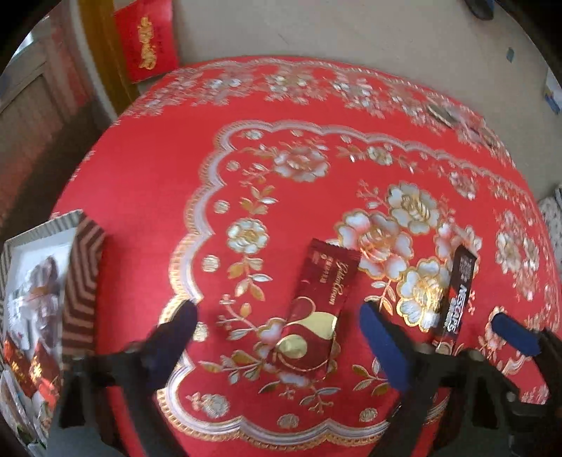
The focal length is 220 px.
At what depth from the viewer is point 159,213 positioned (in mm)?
155

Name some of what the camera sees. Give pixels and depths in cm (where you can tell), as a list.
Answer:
- striped-rim snack box (83,267)
- table (158,165): 18.1 cm
- dark red snack packet (316,309): 11.7 cm

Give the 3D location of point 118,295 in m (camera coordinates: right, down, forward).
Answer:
(-0.117, 0.040, 0.124)

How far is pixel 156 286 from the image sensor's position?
129 mm

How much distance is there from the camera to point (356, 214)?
154 mm

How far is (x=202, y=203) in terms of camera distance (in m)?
0.16

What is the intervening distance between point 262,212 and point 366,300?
0.09 metres

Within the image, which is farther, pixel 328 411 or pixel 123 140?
pixel 123 140

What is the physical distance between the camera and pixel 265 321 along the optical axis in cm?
12.1

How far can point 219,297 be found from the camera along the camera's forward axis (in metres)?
0.13

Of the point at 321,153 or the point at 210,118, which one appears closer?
the point at 321,153

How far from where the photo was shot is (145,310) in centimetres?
12.1

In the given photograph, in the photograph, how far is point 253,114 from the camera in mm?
215

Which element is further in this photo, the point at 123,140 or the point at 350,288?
the point at 123,140

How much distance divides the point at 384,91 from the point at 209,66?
13.69 inches

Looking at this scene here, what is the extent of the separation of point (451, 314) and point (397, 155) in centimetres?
16.4

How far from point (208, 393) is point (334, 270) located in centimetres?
10.8

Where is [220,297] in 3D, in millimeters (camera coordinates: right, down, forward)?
(-35, 34, 127)
